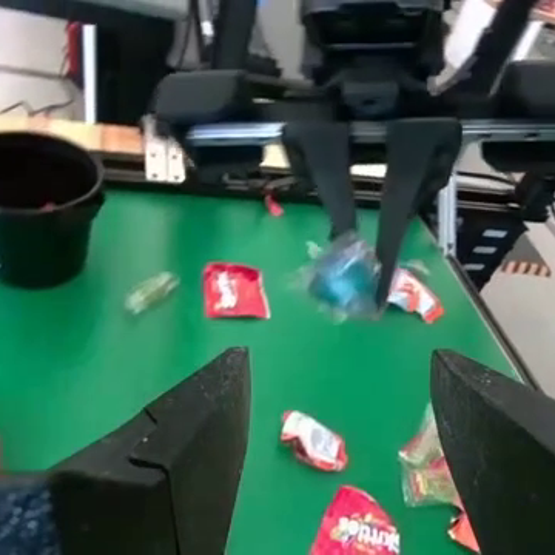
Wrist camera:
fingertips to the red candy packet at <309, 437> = 0.000 m left, 0.238 m down, 0.291 m forward
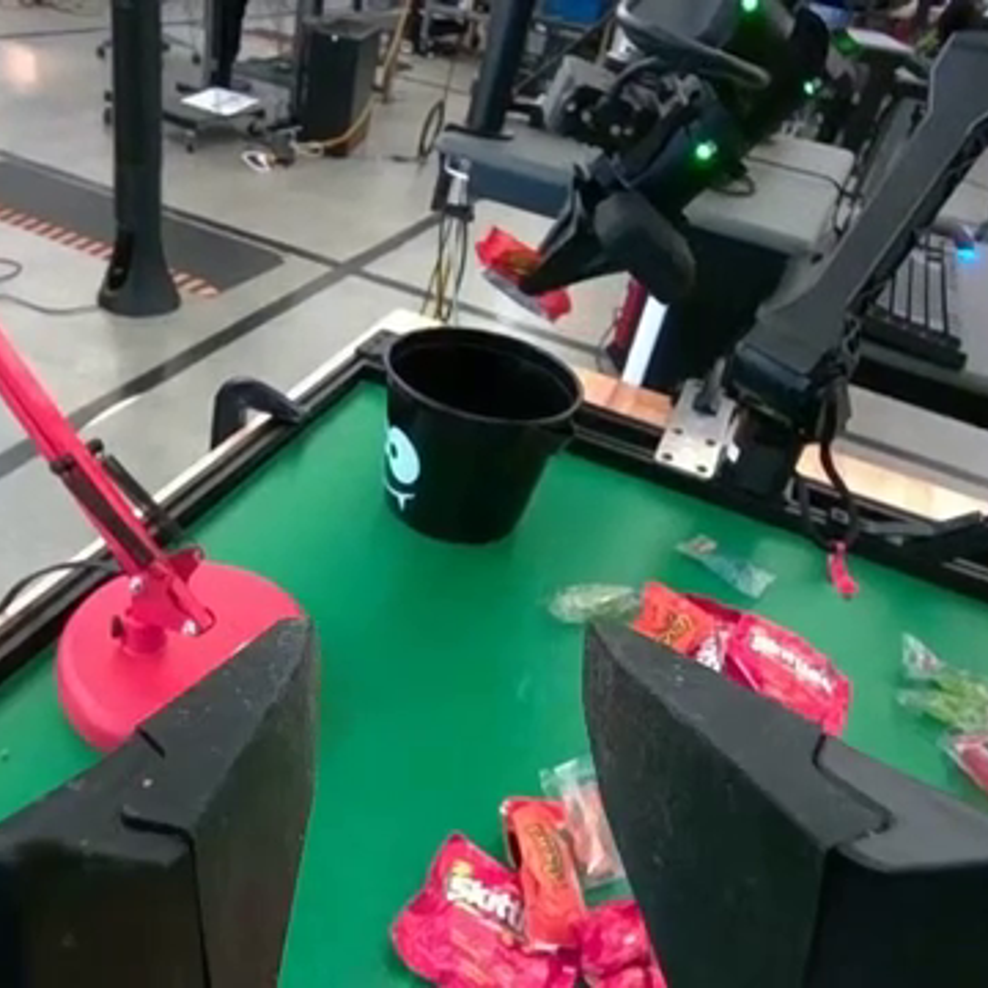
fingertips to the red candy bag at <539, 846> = 0.071 m right, 0.254 m down, 0.259 m forward
